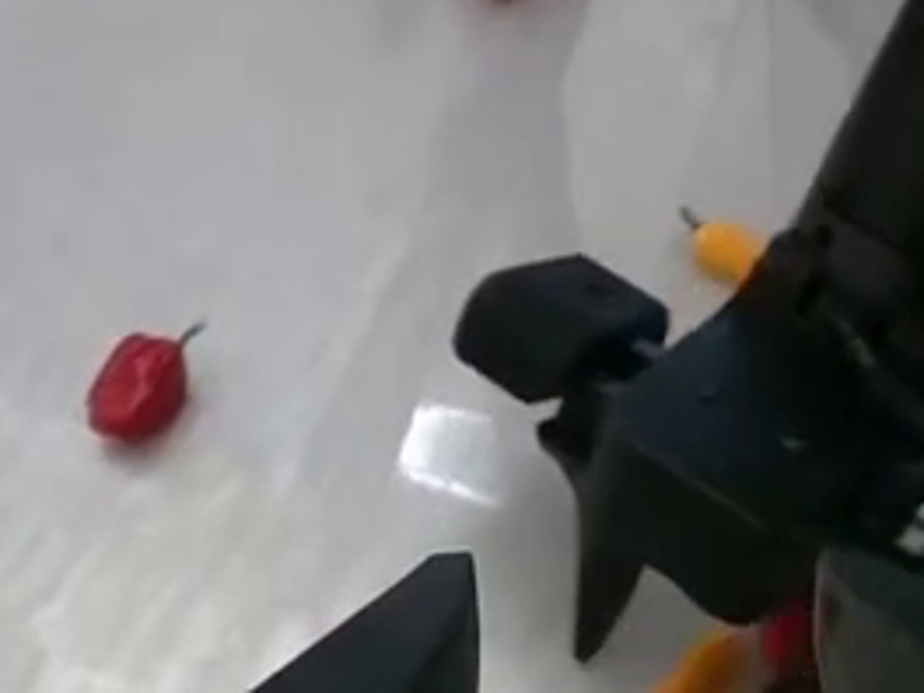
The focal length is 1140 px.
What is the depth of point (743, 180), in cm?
47.0
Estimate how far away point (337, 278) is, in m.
0.421
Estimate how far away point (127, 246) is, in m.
0.420
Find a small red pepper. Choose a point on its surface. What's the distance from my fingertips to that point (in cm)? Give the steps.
Where the fingertips would meet: at (639, 615), depth: about 11.0 cm
Small red pepper: at (141, 390), depth: about 36.2 cm
Ahead = object depth - fingertip depth = 36.2 - 11.0 = 25.2 cm
Right of the fingertips: about -13.5 cm
Down from the fingertips: about -2.8 cm
Distance = sqrt(ahead^2 + right^2 + down^2) = sqrt(25.2^2 + (-13.5)^2 + (-2.8)^2) = 28.7 cm
